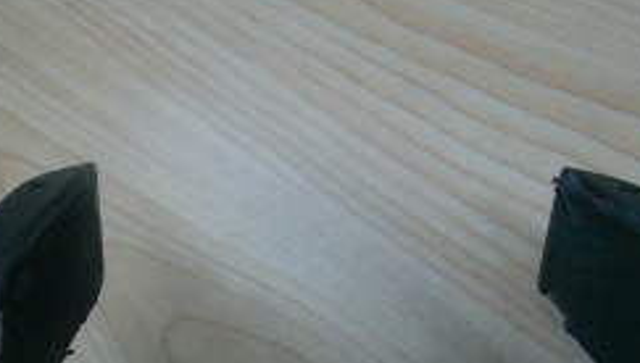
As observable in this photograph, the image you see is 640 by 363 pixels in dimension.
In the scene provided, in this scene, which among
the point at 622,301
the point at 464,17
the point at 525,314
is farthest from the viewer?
the point at 464,17

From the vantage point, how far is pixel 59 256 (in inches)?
3.04

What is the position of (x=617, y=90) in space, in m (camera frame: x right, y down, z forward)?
(0.078, -0.024, 0.159)

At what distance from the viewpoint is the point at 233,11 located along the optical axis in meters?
0.185

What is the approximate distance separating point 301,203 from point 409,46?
0.064 m

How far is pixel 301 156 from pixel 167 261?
0.043m

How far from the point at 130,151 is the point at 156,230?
2.8cm

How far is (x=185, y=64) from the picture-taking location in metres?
0.171

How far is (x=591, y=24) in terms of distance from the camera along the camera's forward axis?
17.5cm

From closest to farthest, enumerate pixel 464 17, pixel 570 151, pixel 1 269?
1. pixel 1 269
2. pixel 570 151
3. pixel 464 17

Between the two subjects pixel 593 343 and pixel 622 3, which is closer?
pixel 593 343

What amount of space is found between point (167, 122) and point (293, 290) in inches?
2.48

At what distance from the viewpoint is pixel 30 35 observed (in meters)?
0.182

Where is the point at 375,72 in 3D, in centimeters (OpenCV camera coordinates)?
(1.5, -3.1, 16.6)

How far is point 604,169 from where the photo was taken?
14.3 cm

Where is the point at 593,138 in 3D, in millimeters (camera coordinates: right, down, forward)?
(68, -11, 149)

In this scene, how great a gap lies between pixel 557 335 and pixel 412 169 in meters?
0.049

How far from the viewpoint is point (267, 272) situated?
0.128 m

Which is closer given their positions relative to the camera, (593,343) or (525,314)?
(593,343)

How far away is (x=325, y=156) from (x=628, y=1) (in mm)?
109

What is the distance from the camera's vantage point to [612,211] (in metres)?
0.083

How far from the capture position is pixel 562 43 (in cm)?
17.1
